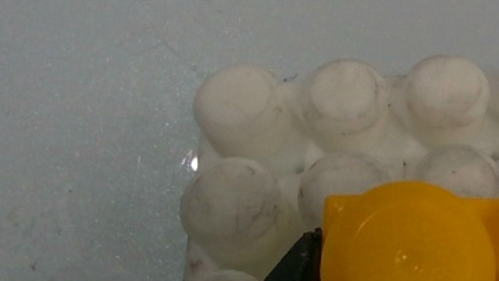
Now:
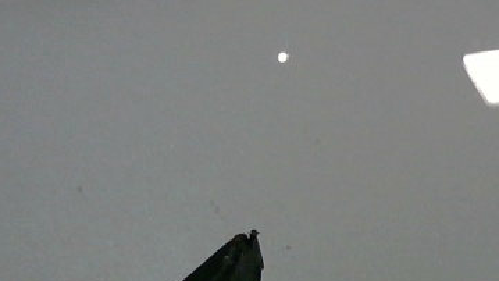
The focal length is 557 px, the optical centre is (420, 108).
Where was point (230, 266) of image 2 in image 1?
on the gripper
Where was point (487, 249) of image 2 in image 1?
out of view
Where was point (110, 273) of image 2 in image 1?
out of view
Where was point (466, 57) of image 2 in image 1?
out of view
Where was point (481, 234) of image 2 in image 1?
out of view
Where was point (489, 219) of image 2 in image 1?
out of view
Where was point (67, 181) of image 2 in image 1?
out of view
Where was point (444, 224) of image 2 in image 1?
out of view
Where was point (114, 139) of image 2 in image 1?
out of view
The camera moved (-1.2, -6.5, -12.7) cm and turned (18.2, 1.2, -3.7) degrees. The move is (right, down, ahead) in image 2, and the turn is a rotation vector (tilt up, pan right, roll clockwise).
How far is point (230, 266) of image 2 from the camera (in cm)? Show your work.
Match in image 1: it moves with the camera, so can't triangulate
Estimated depth ~ 8.8 cm
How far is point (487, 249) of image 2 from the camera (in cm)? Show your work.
Match in image 1: out of view, so can't triangulate
Estimated depth ~ 35.7 cm
